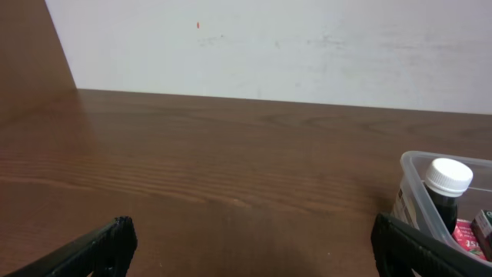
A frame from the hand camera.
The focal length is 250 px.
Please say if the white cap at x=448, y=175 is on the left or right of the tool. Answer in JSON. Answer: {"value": "right"}
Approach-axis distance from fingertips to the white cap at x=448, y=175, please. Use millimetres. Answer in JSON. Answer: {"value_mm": 109}
